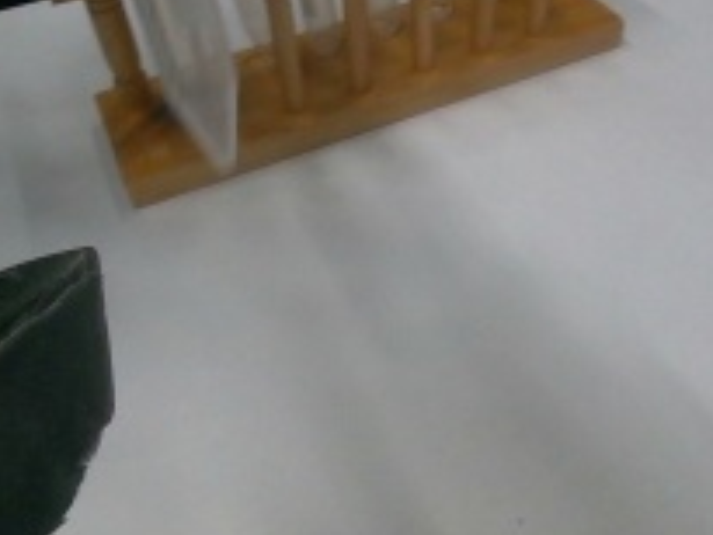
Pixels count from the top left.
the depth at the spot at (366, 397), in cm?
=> Looks like 24.1 cm.
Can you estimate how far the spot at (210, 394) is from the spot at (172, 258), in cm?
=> approx 6.5 cm
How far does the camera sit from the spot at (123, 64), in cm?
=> Roughly 31.3 cm.
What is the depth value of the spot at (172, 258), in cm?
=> It's about 29.0 cm away.
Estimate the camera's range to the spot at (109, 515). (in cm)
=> The spot at (109, 515) sits about 22.4 cm away.
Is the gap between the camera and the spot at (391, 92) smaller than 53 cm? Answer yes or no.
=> yes
